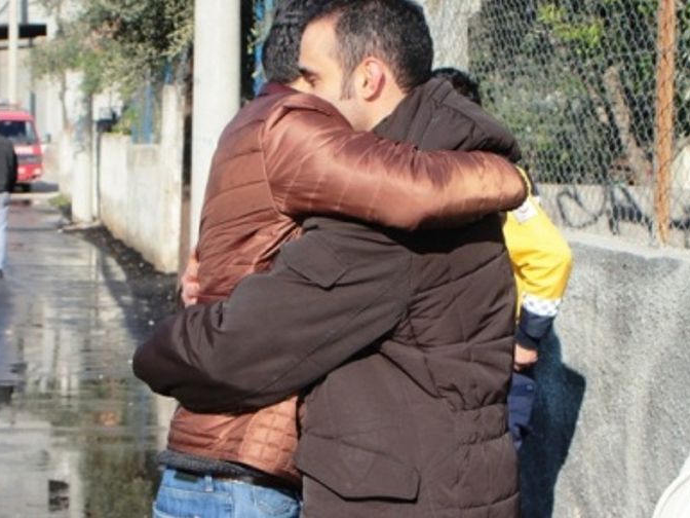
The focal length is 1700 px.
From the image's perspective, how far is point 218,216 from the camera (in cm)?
335

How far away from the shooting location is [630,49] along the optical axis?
19.6 feet

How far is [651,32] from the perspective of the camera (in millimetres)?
5834

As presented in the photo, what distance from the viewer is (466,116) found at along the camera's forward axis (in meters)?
3.23

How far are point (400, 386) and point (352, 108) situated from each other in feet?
1.79

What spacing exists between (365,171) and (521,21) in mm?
3905

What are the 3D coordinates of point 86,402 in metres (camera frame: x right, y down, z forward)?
(-1.55, 0.86, 10.17)

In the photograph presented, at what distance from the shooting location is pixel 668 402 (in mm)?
5205

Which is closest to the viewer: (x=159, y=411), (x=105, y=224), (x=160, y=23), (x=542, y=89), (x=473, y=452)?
(x=473, y=452)

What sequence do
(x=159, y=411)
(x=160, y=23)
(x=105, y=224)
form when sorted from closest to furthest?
(x=159, y=411) < (x=160, y=23) < (x=105, y=224)

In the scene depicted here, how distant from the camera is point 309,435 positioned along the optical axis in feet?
10.3

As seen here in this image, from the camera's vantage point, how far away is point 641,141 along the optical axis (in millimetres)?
5924

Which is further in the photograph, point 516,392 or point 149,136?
point 149,136

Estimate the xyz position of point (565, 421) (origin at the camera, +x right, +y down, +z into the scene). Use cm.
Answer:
(78, 58, 603)

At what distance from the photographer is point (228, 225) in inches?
131

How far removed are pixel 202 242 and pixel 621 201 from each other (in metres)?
3.02

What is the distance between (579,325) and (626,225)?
0.42 metres

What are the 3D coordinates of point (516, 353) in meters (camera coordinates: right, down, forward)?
(0.54, 0.29, 5.31)

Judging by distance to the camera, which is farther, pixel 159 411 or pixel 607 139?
pixel 159 411

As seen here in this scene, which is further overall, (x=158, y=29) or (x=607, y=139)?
(x=158, y=29)

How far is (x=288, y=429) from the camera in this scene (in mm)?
3286

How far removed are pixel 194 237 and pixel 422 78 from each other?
18.7 ft

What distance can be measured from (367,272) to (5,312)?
11920 millimetres
